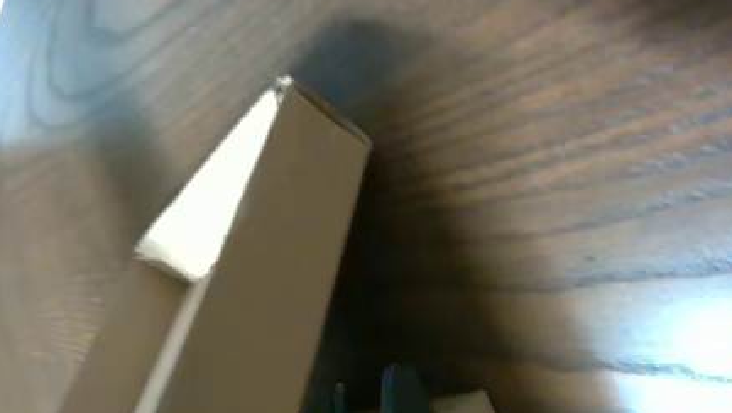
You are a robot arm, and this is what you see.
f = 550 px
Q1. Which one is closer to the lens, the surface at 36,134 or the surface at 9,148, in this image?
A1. The surface at 36,134

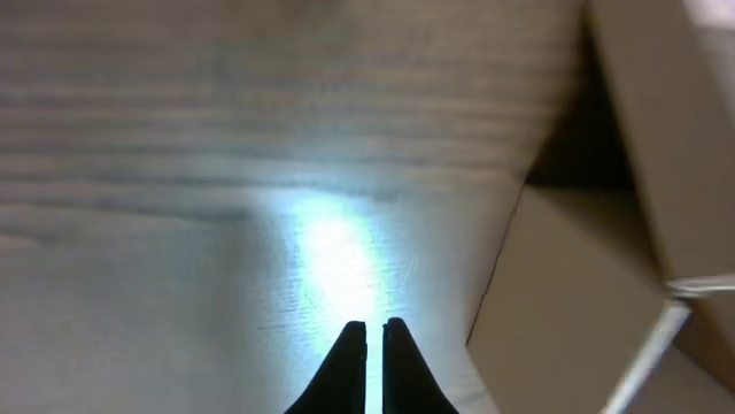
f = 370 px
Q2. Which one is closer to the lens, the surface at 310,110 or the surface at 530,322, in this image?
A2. The surface at 310,110

